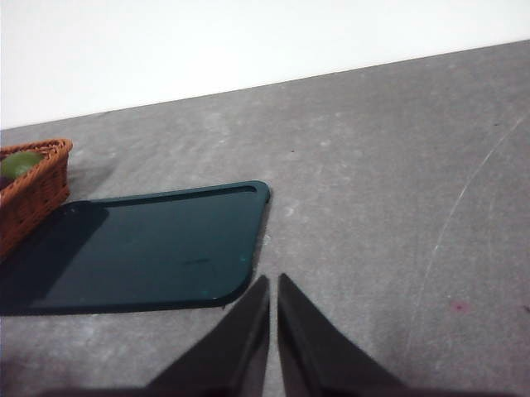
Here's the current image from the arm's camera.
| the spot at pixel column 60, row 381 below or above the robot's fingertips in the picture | below |
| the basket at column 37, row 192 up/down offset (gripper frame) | down by 7.7 cm |
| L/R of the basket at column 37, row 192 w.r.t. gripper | left |
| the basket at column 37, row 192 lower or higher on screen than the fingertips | higher |
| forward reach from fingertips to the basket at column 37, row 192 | 29.8 cm |
